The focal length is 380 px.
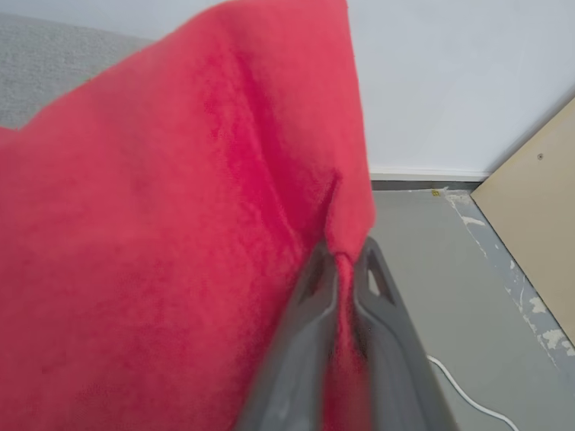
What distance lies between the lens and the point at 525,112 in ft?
2.504

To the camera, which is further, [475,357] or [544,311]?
[544,311]

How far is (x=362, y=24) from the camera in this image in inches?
19.63

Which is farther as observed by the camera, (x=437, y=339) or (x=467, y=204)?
(x=467, y=204)

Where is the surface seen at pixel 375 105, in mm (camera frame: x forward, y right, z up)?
(621, 148, 185)

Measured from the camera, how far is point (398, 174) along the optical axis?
31.59 inches

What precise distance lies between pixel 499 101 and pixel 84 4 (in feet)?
2.269

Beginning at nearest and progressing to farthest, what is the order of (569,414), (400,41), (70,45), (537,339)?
(70,45) → (400,41) → (569,414) → (537,339)

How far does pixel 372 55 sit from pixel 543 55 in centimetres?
37.0

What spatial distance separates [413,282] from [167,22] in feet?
1.832

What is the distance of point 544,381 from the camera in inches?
25.39

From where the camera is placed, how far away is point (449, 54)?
576mm

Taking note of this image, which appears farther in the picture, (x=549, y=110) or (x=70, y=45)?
(x=549, y=110)

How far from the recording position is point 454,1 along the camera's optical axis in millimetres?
498

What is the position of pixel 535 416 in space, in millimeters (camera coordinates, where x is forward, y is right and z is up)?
(583, 444, -367)

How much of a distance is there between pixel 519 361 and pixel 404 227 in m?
0.360

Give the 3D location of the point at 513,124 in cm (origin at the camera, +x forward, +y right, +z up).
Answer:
(78.7, 51.4, 21.3)

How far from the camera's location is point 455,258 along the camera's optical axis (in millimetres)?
791

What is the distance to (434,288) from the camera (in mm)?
702

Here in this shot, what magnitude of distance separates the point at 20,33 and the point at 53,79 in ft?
0.158

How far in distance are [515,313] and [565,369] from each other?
0.154 meters

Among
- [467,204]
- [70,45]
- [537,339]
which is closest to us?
[70,45]

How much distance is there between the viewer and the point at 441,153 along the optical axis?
79.2cm
